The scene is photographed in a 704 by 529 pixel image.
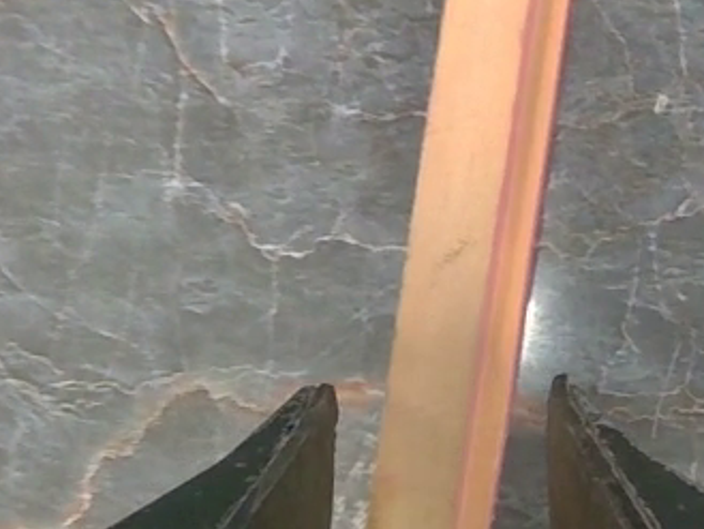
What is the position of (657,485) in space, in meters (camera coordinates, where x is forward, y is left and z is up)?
(0.095, -0.033, -0.024)

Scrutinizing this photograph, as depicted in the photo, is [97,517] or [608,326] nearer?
[608,326]

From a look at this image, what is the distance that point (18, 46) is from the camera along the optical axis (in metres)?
0.211

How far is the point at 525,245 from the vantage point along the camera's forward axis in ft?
0.565

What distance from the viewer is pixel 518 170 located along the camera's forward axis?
6.51 inches

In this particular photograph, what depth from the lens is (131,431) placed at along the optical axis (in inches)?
7.83

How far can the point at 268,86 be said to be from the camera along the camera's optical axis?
0.194m

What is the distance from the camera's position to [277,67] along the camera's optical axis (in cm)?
19.4

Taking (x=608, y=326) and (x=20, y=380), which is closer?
(x=608, y=326)

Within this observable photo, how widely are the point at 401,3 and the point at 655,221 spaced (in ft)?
0.218

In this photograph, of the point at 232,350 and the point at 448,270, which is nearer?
the point at 448,270

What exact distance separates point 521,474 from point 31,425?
0.348 feet

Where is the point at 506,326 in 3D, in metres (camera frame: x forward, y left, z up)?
(0.168, -0.029, -0.012)

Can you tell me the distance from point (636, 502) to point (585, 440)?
0.020 m

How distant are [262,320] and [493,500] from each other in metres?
0.059

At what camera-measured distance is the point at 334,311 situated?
18.7cm

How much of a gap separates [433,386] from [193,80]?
0.085m

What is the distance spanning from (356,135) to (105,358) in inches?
2.80

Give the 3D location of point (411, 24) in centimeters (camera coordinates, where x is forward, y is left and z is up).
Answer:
(18.6, -1.3, 4.8)

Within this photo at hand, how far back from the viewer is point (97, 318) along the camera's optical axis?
20.2 centimetres

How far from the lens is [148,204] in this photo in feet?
0.657
